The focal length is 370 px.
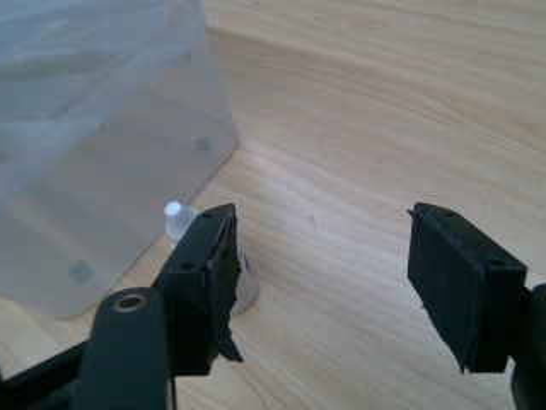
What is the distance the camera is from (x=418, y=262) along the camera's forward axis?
0.303ft

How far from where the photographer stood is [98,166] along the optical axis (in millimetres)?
185

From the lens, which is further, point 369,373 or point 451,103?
point 451,103

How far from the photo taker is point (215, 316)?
0.241 feet

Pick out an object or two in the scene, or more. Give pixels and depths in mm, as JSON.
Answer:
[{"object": "bottle", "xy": [178, 217], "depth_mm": 144}]

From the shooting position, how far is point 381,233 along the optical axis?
21.3 centimetres

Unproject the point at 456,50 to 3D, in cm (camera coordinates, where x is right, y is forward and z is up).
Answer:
(14.8, 29.0, 12.5)

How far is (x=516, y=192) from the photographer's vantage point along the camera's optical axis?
21.1cm

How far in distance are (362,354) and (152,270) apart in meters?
0.13

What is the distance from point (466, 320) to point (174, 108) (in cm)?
18.4

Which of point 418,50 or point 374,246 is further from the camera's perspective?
point 418,50

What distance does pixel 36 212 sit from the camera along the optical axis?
0.558ft

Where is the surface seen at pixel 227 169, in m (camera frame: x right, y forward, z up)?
(-0.031, 0.261, 0.024)

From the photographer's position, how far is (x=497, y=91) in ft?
0.84

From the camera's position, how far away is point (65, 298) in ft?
0.68

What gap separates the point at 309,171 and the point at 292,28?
0.18m

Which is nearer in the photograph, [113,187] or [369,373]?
[369,373]

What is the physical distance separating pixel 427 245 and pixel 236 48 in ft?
1.01
